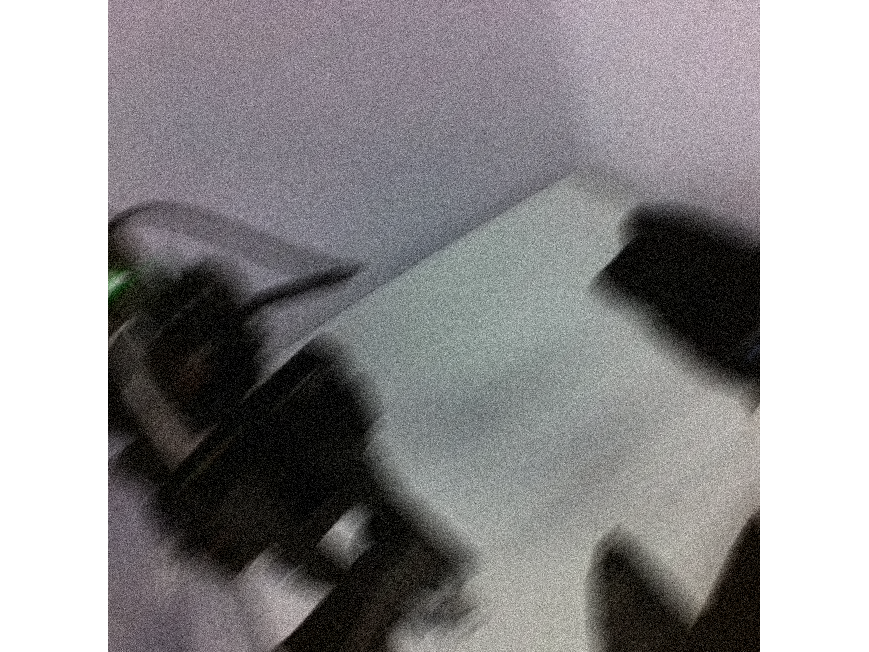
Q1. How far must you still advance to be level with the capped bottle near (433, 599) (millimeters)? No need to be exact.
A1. 12 mm

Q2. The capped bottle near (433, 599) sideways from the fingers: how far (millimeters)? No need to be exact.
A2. Left by 22 mm

